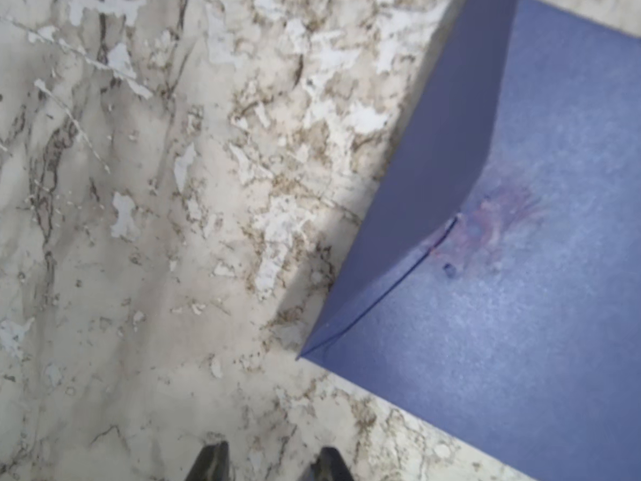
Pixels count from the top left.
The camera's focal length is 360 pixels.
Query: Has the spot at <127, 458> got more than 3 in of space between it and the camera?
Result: yes
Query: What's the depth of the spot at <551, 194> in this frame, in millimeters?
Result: Looking through the camera, the spot at <551, 194> is about 108 mm away.
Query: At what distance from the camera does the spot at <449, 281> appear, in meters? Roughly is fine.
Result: The spot at <449, 281> appears at a camera distance of 0.11 m.
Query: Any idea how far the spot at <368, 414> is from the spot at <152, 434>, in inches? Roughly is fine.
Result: The vector from the spot at <368, 414> to the spot at <152, 434> has a length of 3 in.
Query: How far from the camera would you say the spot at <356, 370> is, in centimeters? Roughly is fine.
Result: The distance from the camera to the spot at <356, 370> is 12 cm.
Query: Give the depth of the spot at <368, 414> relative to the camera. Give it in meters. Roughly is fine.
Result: The depth of the spot at <368, 414> is 0.12 m.
